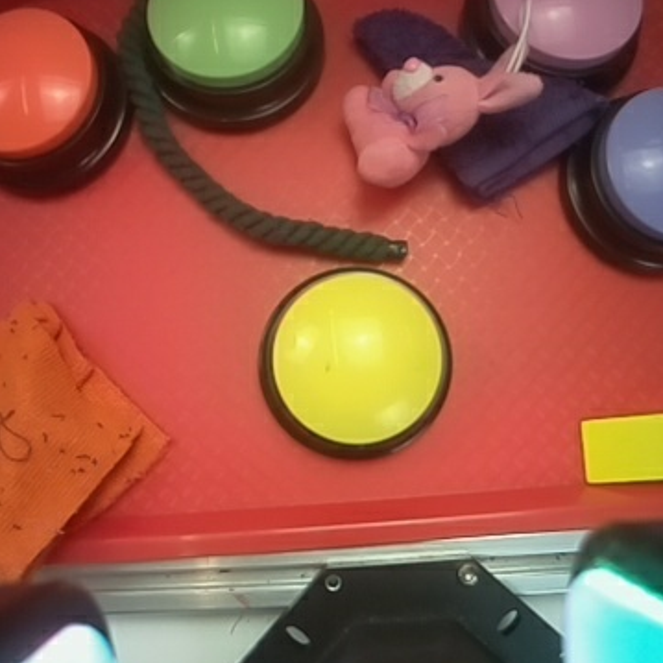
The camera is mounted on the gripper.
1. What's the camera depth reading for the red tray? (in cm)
around 28.7cm
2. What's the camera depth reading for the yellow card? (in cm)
around 27.8cm
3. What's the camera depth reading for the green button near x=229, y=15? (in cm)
around 25.8cm
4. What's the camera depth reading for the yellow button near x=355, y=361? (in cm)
around 25.3cm
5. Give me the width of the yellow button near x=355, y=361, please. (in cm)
around 8.2cm
